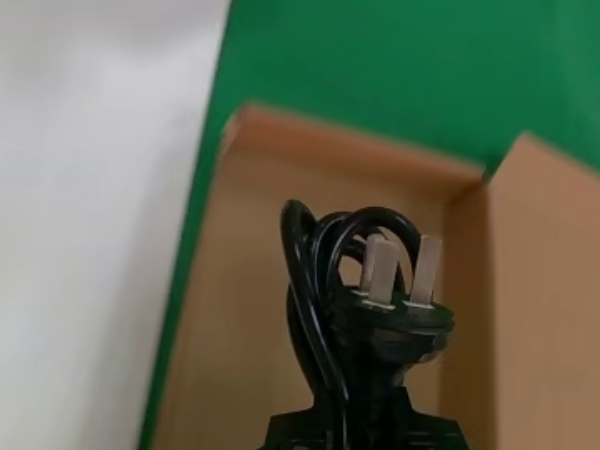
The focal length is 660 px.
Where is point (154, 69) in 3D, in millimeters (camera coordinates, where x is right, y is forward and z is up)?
(-98, 434, 105)

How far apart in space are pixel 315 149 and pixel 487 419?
19.9 cm

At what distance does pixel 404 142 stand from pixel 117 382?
26.4 cm

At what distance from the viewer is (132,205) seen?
0.403m

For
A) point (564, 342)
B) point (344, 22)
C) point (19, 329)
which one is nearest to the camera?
point (19, 329)

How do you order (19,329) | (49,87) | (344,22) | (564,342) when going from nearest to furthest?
1. (19,329)
2. (49,87)
3. (564,342)
4. (344,22)

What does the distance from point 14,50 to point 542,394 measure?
398mm

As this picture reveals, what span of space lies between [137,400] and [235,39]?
25.3 centimetres

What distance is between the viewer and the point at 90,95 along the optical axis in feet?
1.354

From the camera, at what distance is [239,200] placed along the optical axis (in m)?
0.431

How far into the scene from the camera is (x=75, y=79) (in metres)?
0.412

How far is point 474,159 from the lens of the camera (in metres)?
0.512

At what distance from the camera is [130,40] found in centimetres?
43.4

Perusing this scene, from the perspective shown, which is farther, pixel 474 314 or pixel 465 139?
pixel 465 139

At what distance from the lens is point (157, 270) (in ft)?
1.305

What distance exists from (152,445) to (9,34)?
262 millimetres

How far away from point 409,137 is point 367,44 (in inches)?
3.27

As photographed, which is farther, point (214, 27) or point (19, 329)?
point (214, 27)

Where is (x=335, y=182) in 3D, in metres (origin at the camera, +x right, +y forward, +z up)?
(0.026, 0.464, 0.031)

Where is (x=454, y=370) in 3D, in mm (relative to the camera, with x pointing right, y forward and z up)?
(102, 437, -95)

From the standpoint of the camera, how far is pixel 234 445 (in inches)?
15.20

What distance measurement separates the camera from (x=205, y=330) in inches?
15.66
